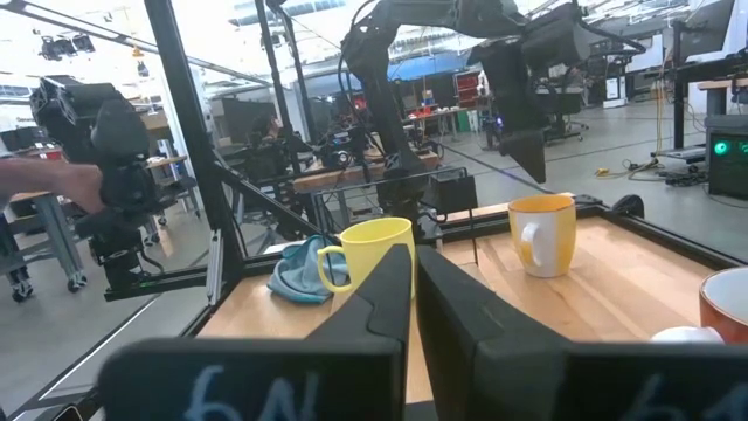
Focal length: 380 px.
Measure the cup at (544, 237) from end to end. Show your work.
Actual span ≈ 12.2 cm
Opposite edges: (540, 195), (549, 276)
Apparent span = sqrt((549 - 540)^2 + (276 - 195)^2) = 81 px
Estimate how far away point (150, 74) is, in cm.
393.8
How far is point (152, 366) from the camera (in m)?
0.036
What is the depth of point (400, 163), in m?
0.713
